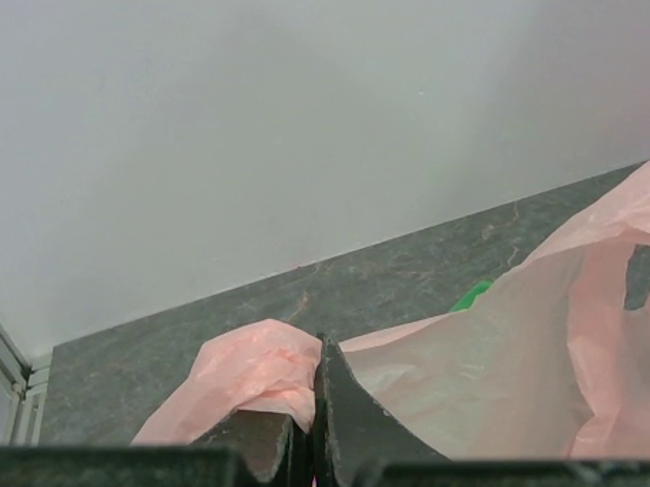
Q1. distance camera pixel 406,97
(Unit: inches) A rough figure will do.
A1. About 28 inches

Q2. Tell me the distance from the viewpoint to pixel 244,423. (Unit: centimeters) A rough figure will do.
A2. About 9 centimeters

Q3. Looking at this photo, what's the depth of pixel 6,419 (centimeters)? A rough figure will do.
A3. About 67 centimeters

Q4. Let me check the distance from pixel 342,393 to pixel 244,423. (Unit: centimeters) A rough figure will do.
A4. About 2 centimeters

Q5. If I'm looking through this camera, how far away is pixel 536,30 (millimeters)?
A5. About 712 millimeters

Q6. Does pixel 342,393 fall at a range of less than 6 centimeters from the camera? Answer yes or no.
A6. No

